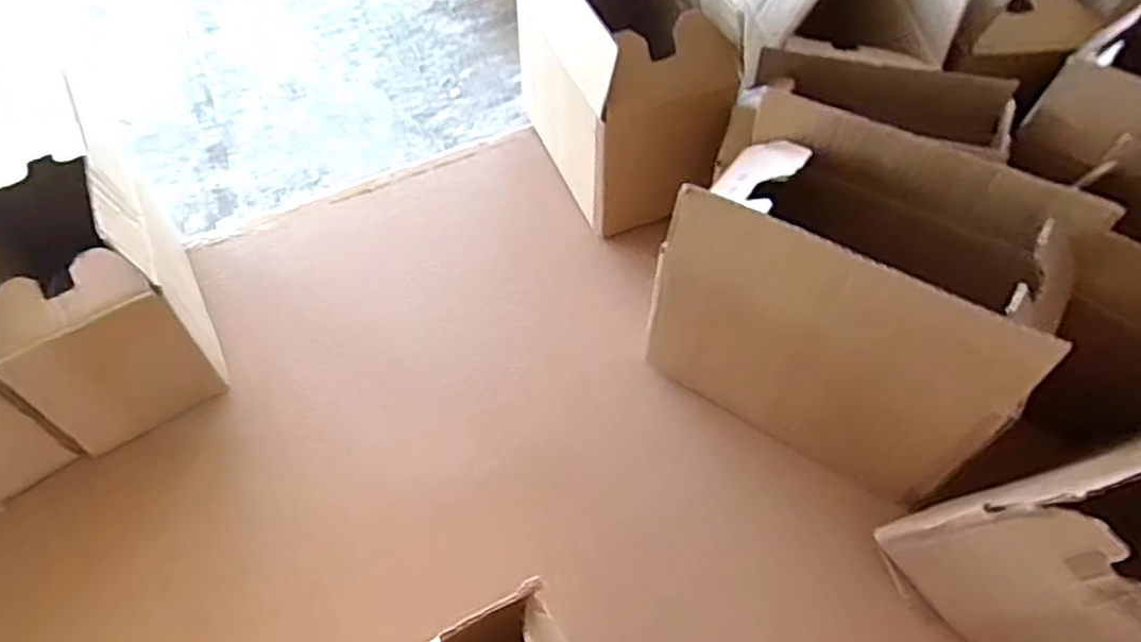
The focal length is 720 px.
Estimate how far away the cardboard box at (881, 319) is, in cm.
53.4
